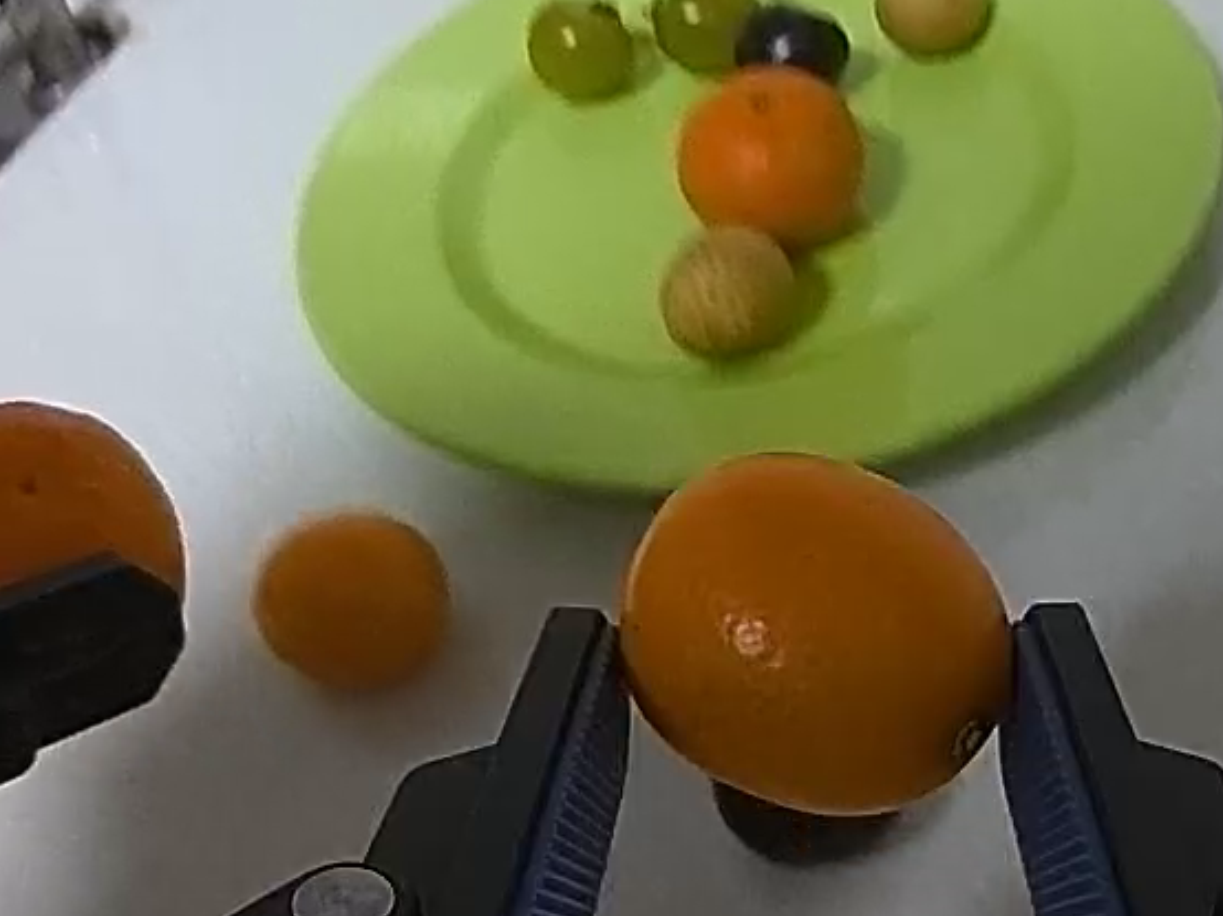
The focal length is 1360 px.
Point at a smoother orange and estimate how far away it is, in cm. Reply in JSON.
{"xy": [815, 630], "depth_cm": 10.7}
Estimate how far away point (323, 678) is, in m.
0.224
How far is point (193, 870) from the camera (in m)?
0.208
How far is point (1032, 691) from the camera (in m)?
0.104
